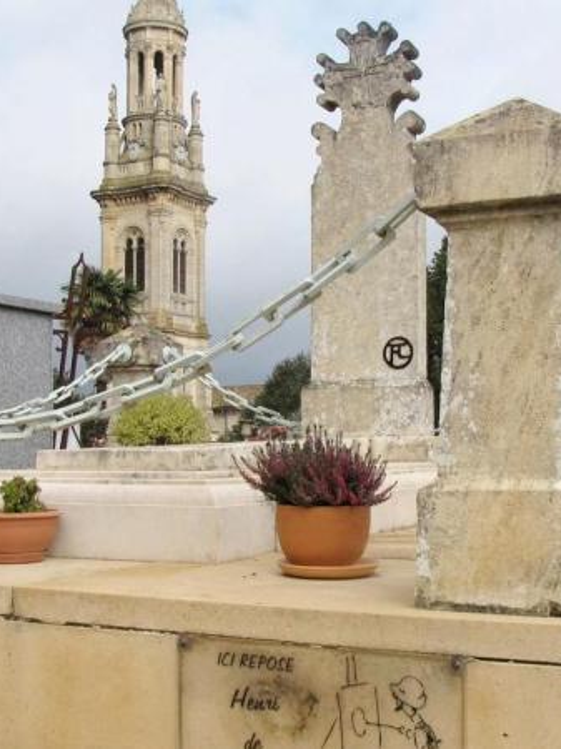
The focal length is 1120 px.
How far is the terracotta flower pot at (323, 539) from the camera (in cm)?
441.8
